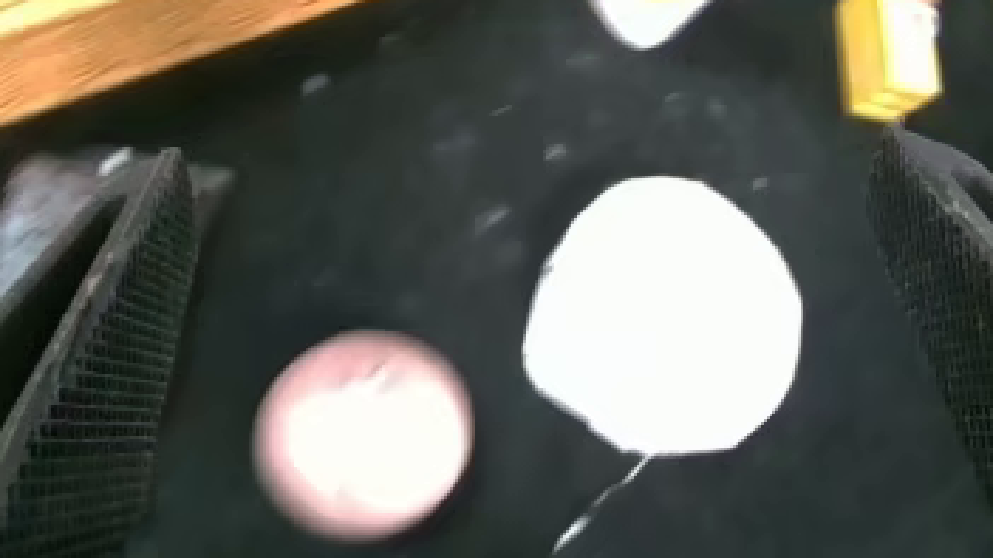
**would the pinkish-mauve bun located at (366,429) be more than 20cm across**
no

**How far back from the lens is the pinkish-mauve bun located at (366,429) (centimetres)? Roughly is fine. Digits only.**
28

